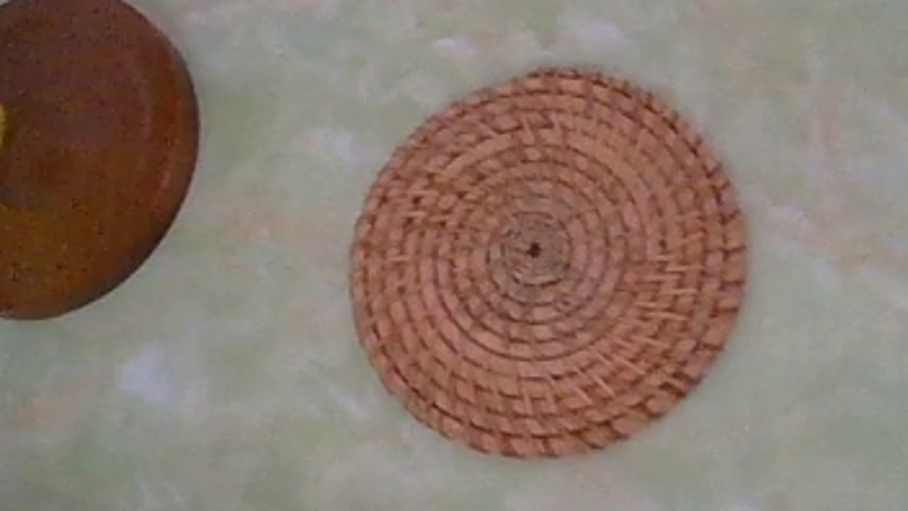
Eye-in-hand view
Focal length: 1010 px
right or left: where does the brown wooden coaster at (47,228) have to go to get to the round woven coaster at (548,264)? right
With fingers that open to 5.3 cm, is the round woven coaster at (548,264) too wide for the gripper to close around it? yes
